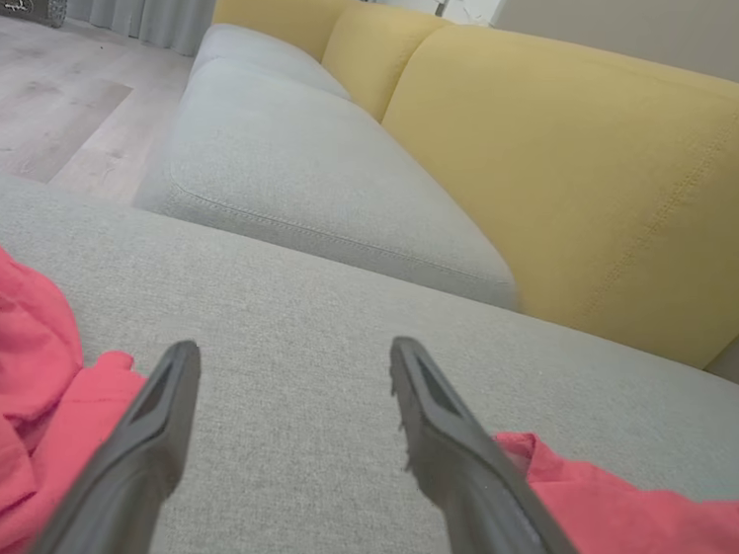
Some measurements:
The spot at (507,39) sits 115.7 centimeters from the camera.
The photo places the spot at (267,42) at a depth of 222.0 centimeters.
From the camera's viewpoint, the closer of the spot at (310,381) and the spot at (77,438) is the spot at (77,438).
Comparing the spot at (117,75) with the spot at (581,39), the nearer to the camera is the spot at (581,39).
The distance from the spot at (310,381) to the spot at (267,42) is 229.0 centimeters.
The scene depth at the spot at (243,214) is 57.5 centimeters.
